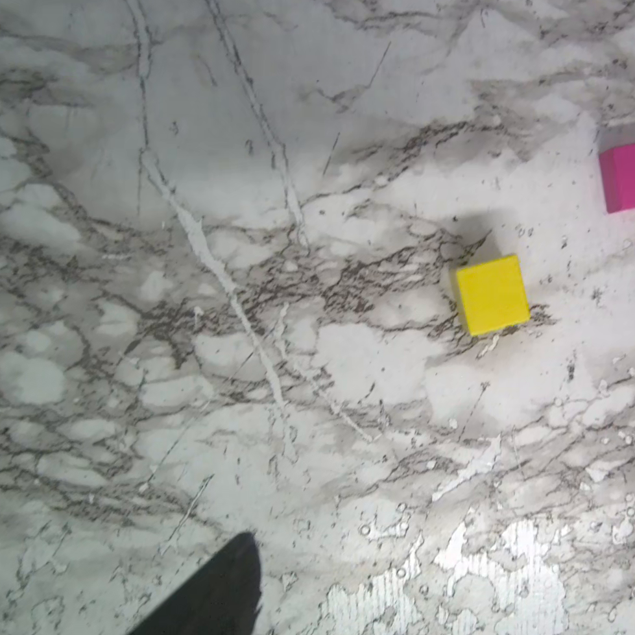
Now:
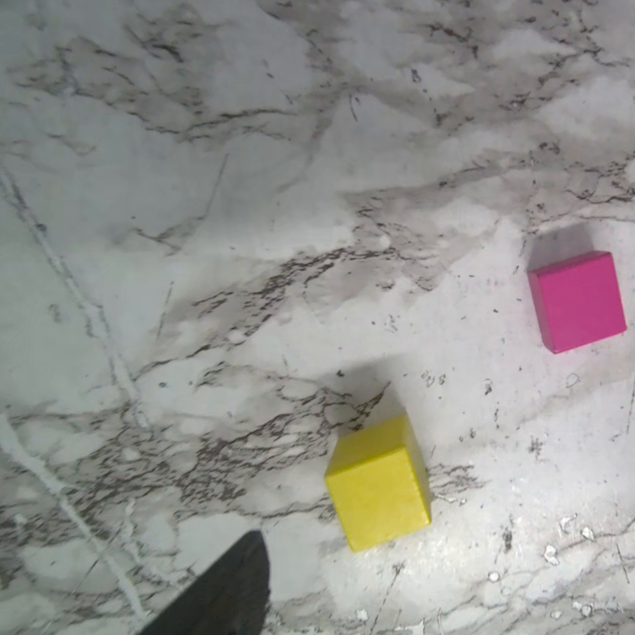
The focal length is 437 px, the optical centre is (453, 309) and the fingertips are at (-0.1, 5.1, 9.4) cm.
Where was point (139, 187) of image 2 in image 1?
[324, 58]
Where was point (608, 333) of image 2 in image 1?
out of view
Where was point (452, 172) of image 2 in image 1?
[549, 74]
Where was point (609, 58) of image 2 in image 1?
out of view
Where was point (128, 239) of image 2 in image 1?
[311, 96]
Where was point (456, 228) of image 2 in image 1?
[549, 116]
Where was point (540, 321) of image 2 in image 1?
[606, 193]
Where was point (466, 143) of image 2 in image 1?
[560, 53]
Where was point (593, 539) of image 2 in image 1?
out of view
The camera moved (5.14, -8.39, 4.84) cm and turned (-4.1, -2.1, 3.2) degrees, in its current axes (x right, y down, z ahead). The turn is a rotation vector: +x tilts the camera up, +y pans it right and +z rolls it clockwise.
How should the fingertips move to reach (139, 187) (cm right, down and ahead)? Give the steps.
In image 1: (324, 58)
Lens distortion: small
Without the rotation = (324, 58) rotated by (4.1, 2.1, -3.2) degrees = (321, 25)
Parallax in x = 321 - 139 = 182 px
Pixels from centre = 321 - 453 = -132 px
Depth = (focal length * move right - pixels from centre * move ahead) / parallax = (437 * 5.14 - (-132) * 4.84) / 182 = (2246.18 - (-638.88)) / 182 = 2885.06 / 182 = 15.9 cm
Right of the camera: about -11.5 cm
Down from the camera: about -4.2 cm
Offset = (right, down, depth) - fingertips = (-11.5, -4.2, 15.9) - (-0.1, 5.1, 9.4) = (-11.4, -9.3, 6.5) cm
Is that point where the fingertips would close? no
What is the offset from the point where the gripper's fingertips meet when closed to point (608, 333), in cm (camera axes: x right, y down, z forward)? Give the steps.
In image 1: out of view, so can't triangulate
Estimated depth: about 16.7 cm
Right of the camera = (x - centre x) * depth / focal length = (608 - 453) * 16.7 / 437 = 5.9 cm
Down from the camera = (y - centre y) * depth / focal length = (333 - 309) * 16.7 / 437 = 0.9 cm
Offset = (right, down, depth) - fingertips = (5.9, 0.9, 16.7) - (-0.1, 5.1, 9.4) = (6.0, -4.2, 7.3) cm
Is that point where the fingertips would close? no
